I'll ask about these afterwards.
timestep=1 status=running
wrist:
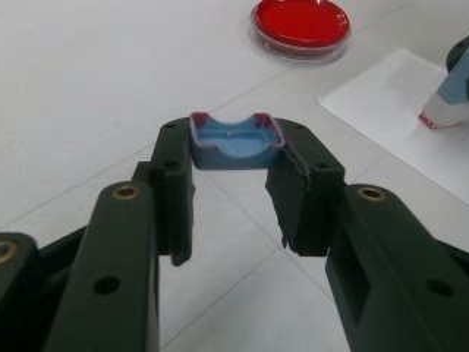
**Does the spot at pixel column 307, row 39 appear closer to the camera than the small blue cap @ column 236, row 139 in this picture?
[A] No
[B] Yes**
A

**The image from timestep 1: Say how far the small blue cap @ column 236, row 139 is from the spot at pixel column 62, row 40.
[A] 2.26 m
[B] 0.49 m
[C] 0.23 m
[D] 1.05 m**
C

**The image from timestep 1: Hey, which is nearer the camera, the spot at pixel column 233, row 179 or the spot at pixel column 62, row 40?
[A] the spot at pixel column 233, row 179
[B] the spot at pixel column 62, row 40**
A

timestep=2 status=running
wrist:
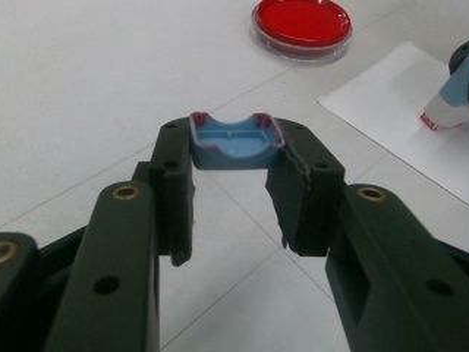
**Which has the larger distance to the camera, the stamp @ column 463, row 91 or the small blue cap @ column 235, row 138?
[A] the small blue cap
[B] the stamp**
B

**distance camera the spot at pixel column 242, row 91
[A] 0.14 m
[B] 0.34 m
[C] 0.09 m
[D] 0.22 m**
D

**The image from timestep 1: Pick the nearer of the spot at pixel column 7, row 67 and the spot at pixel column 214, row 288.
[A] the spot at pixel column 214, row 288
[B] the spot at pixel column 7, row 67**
A

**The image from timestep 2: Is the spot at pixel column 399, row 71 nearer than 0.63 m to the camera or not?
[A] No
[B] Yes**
B

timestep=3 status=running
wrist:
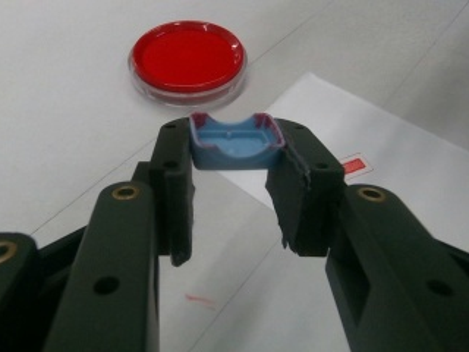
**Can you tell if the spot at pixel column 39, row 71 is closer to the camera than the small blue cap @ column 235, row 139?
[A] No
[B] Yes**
A

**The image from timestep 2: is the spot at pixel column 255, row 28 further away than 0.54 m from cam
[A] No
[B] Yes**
A

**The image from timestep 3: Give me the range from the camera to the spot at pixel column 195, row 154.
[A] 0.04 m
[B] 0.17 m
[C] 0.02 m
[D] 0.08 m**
D

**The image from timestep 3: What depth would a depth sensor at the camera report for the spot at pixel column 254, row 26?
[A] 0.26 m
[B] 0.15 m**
A

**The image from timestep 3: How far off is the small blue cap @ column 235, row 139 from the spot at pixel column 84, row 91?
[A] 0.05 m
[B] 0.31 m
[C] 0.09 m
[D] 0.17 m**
D

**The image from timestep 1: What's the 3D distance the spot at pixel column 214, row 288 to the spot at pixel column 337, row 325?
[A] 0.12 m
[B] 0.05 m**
B

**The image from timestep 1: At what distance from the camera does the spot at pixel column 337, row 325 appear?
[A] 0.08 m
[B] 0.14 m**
B

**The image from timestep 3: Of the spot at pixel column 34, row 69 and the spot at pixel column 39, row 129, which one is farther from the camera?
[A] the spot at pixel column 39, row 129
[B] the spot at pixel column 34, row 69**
B

